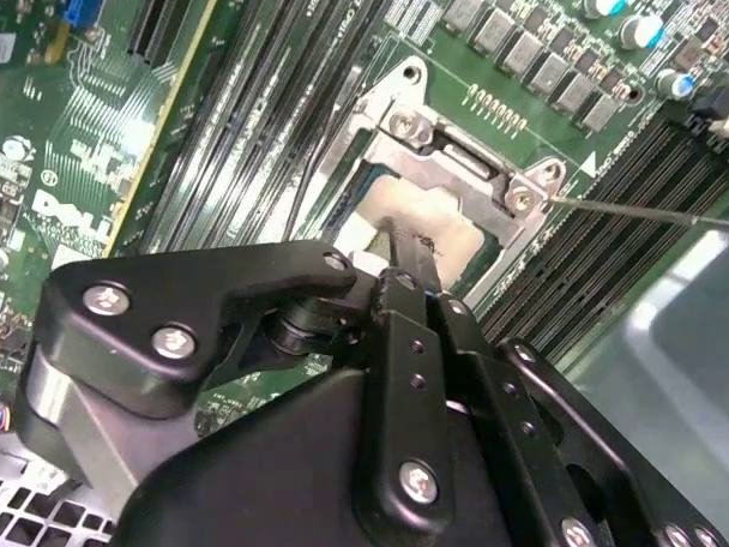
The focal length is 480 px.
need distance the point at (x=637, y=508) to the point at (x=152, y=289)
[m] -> 0.092 meters.
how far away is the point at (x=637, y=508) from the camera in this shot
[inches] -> 3.3 inches.
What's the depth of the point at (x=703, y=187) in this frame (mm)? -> 159 millimeters.
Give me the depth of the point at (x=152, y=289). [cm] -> 7.6 centimeters.
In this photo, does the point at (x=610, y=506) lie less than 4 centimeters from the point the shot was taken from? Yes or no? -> No.
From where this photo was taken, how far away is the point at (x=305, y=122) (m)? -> 0.148 meters.
